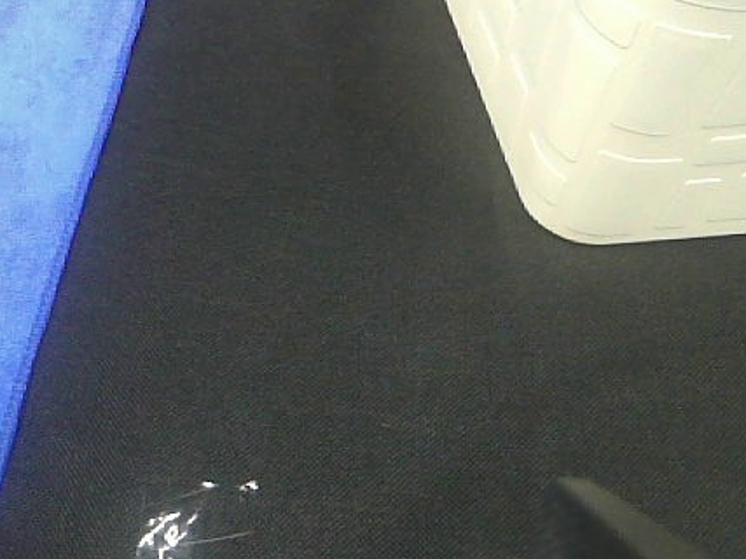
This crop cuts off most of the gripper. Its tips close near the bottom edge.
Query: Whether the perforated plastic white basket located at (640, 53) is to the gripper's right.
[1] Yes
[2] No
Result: [1] Yes
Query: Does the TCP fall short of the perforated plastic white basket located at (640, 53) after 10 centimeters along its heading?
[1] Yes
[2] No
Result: [1] Yes
